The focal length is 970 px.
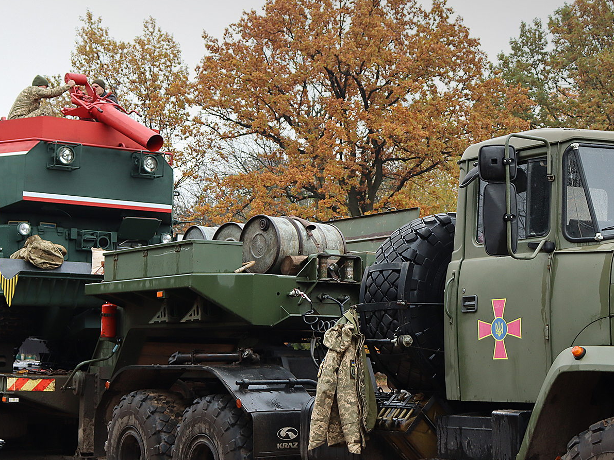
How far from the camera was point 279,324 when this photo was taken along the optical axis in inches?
298

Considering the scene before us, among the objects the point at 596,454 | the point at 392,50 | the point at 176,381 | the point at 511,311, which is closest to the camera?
the point at 596,454

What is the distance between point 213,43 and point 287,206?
4632 millimetres

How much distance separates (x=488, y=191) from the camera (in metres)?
5.58

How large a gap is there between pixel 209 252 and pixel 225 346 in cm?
117

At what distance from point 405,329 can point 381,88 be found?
606 inches

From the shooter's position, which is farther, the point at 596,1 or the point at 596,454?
the point at 596,1

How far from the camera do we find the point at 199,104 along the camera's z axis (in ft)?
73.1

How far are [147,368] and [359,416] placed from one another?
8.59 ft

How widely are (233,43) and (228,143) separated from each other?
2530 mm

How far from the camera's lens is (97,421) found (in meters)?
9.04

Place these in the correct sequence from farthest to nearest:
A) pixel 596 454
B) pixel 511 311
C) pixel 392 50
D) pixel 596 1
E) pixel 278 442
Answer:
pixel 596 1 → pixel 392 50 → pixel 278 442 → pixel 511 311 → pixel 596 454

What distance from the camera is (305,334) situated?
8.02 meters

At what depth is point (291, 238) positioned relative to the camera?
790 cm

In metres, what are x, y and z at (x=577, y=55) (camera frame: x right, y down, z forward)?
(8.22, -5.30, 29.68)

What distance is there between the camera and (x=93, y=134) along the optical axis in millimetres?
11813

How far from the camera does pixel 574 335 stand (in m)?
5.15

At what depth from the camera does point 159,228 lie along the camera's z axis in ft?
39.9

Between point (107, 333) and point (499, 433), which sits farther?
point (107, 333)

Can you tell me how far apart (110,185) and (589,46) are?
21.8 meters

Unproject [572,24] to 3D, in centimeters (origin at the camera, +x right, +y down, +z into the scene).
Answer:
(826, -638, 3039)

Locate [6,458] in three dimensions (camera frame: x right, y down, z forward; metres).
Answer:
(-3.98, 3.02, 12.69)
